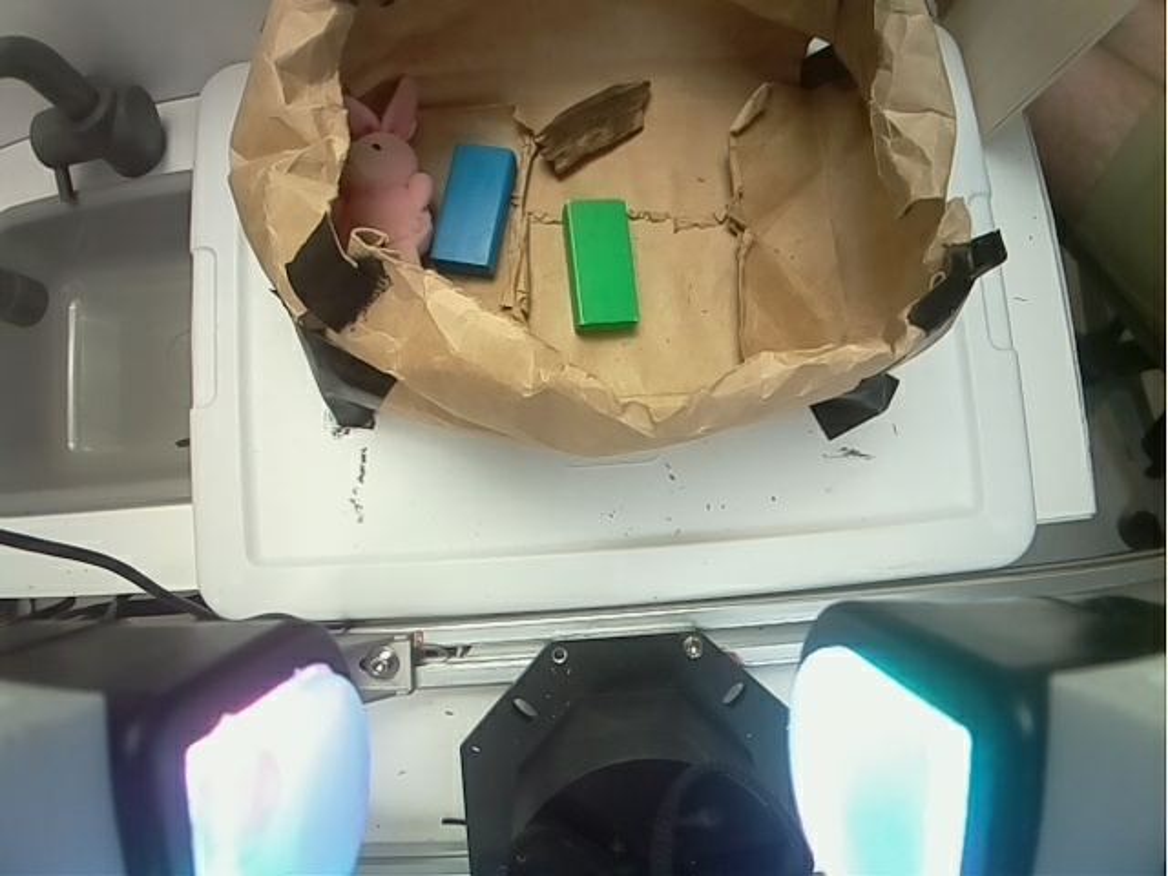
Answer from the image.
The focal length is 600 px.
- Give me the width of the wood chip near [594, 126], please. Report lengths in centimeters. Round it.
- 3 centimeters
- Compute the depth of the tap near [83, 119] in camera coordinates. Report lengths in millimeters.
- 279 millimeters
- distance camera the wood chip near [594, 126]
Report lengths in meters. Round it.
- 0.29 meters
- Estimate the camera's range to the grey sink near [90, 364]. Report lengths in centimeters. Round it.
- 32 centimeters
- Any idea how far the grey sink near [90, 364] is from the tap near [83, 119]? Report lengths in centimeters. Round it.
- 13 centimeters
